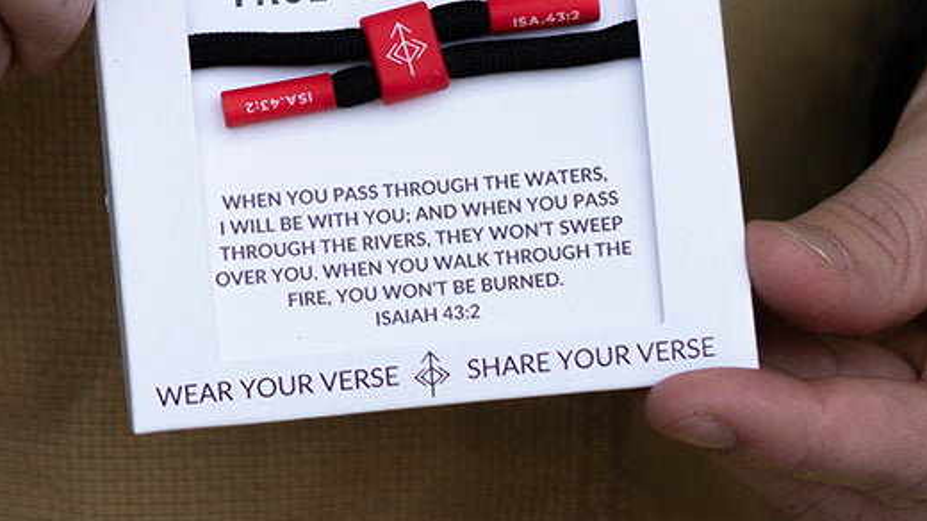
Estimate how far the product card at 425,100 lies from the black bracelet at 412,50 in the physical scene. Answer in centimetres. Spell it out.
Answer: One centimetre.
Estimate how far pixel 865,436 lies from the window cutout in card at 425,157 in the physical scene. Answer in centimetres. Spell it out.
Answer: Eight centimetres.
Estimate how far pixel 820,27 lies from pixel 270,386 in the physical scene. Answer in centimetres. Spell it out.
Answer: Fifteen centimetres.
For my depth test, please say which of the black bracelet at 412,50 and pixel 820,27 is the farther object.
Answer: Pixel 820,27.
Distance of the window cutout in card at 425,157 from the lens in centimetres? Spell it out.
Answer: Thirty-five centimetres.
